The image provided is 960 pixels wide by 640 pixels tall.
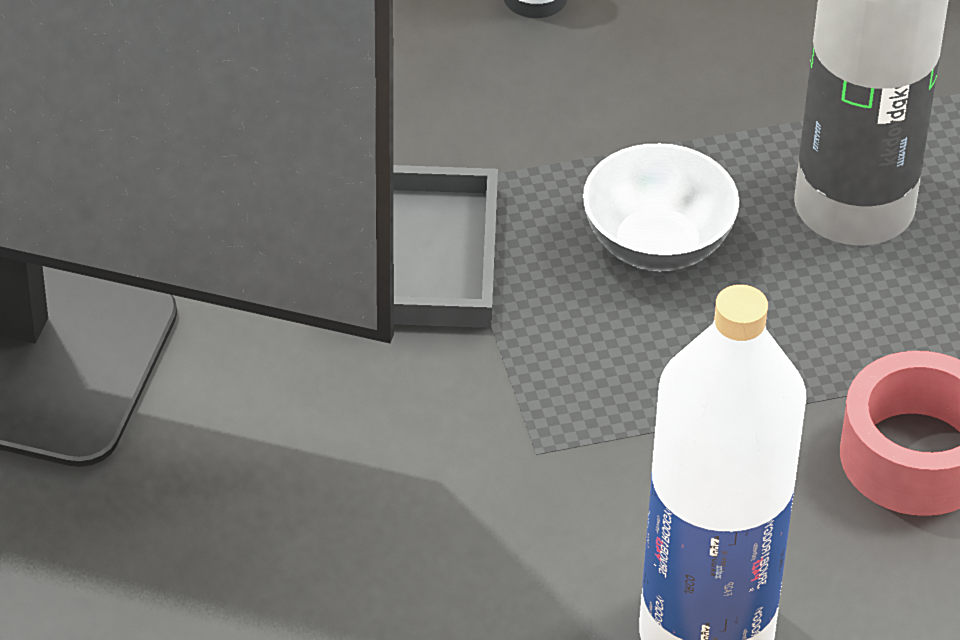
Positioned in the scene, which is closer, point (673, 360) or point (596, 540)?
point (673, 360)

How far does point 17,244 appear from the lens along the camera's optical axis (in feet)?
7.524

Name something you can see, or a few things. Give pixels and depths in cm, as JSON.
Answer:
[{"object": "bottle", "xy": [722, 480], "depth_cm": 205.7}, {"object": "bowl", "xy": [660, 205], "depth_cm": 248.5}]

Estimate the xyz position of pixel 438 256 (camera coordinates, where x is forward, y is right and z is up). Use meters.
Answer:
(2.452, -0.030, 0.045)

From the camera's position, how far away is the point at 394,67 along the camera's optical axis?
101.89 inches

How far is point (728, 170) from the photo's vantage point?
2.519 m

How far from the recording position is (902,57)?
2.336m

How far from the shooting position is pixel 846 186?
243.0 cm

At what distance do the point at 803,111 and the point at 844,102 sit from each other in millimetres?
189

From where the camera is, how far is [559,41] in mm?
2610

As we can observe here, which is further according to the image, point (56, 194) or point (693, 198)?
point (693, 198)

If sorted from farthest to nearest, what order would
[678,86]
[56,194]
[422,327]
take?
[678,86]
[422,327]
[56,194]

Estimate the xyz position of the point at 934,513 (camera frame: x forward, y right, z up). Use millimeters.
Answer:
(2303, 304, -129)

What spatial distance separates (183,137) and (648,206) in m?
0.440

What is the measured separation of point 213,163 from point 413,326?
0.279 metres

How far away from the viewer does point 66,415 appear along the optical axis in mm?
2337

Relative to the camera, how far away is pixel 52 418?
2.335m

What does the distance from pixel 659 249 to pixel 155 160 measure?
429 millimetres
